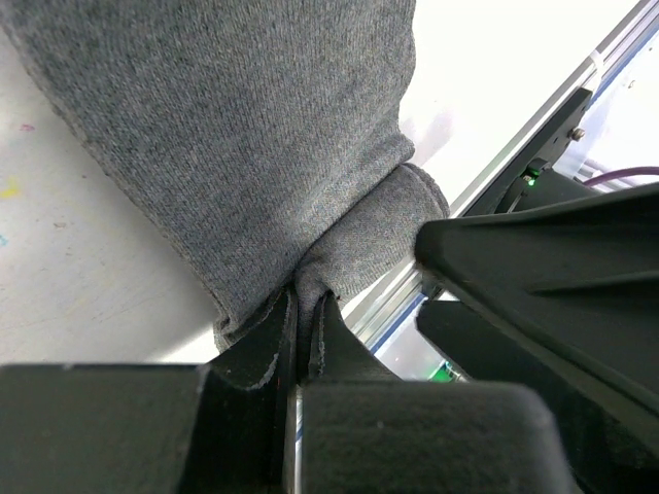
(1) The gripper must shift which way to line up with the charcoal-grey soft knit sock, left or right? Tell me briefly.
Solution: Left!
